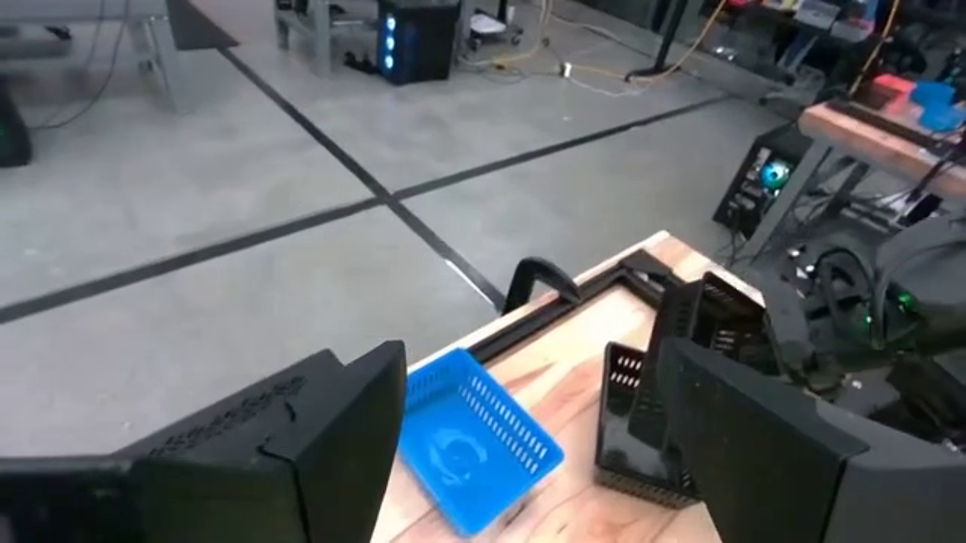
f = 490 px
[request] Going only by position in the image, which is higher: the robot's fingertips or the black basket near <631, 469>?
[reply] the robot's fingertips
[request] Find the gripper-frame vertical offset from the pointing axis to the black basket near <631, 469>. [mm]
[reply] down 259 millimetres
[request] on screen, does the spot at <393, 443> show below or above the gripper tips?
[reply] below
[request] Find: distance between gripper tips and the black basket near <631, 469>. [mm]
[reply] ~385 millimetres
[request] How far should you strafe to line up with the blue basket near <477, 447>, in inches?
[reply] left 0.8 inches
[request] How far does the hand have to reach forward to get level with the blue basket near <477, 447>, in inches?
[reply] ~12.0 inches
